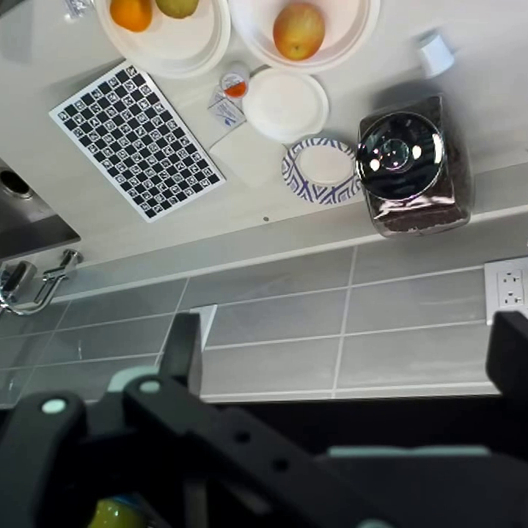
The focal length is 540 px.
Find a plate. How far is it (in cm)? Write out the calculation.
Pixel: (177, 50)
Opposite edges: (109, 39), (229, 39)
Apparent size = 229 − 109 = 120 px
True size ≈ 19.5 cm
Depth = focal length × true size ÷ apparent size = 540 × 19.5 ÷ 120 = 87.8 cm
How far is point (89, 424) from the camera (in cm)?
10.9
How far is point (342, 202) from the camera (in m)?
1.057
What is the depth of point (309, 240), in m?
1.036
